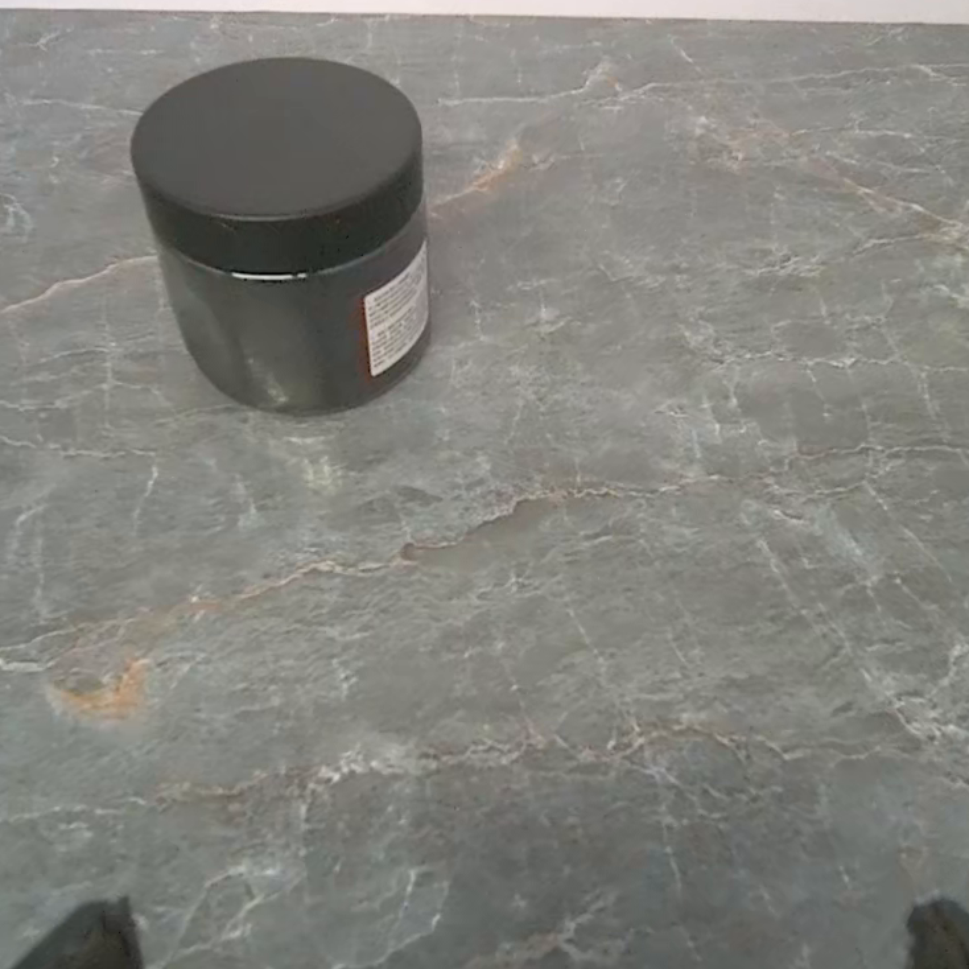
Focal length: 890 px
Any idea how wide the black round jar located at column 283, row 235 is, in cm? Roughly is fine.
Close to 6 centimetres.

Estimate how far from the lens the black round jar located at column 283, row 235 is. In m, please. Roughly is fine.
Looks like 0.20 metres.

